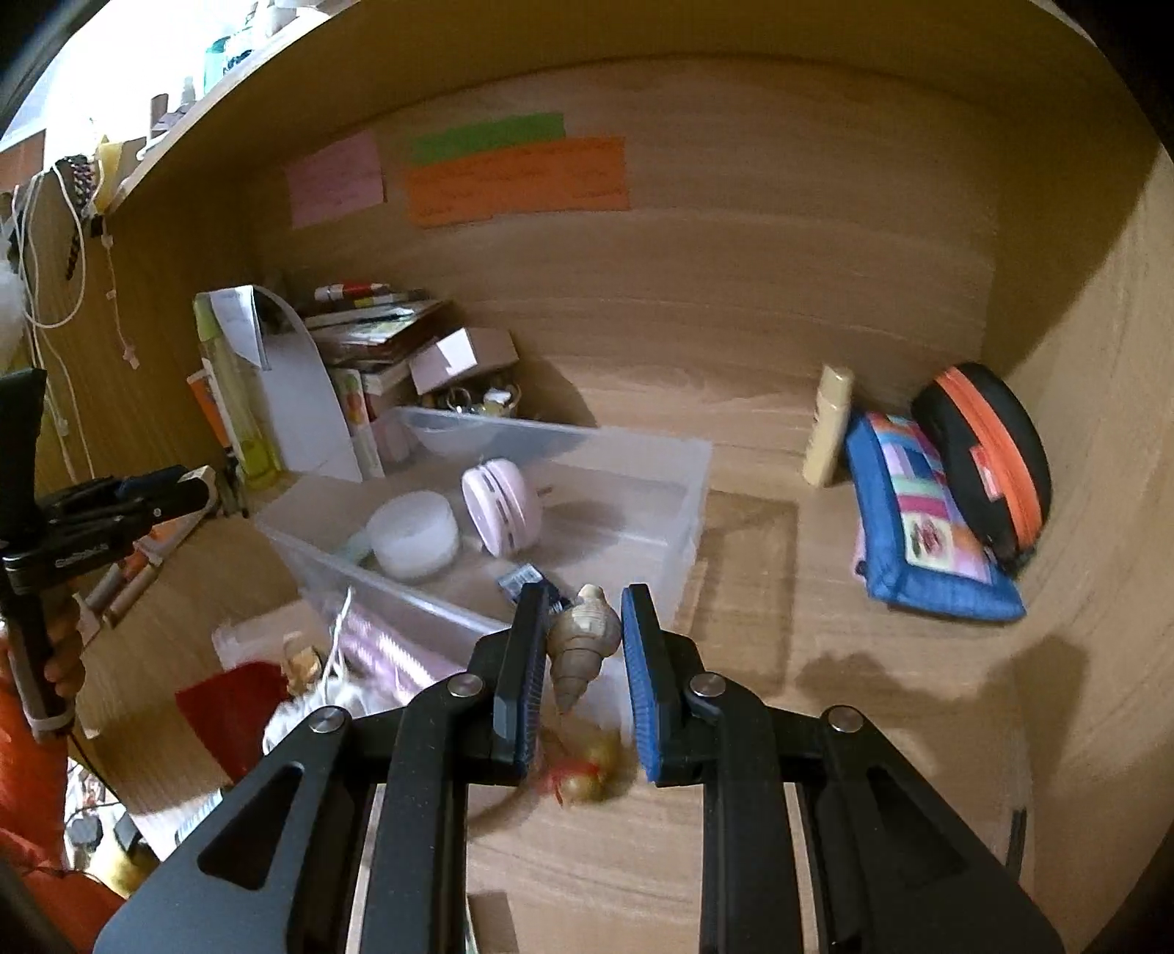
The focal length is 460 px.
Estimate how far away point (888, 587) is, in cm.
20.5
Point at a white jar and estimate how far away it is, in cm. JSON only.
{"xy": [412, 534], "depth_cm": 28.8}
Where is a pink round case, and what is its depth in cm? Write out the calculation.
Location: (502, 514)
Edge pixels: (483, 463), (523, 549)
Size in the image = sqrt((523 - 483)^2 + (549 - 463)^2) = 95 px
Physical size ≈ 6.0 cm
Depth = focal length * physical size / size in the image = 460 * 6.0 / 95 = 29.1 cm
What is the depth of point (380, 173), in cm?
33.2
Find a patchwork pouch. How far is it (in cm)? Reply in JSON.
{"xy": [924, 529], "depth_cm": 20.9}
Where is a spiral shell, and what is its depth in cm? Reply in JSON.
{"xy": [580, 639], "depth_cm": 10.6}
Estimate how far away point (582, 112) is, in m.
0.265
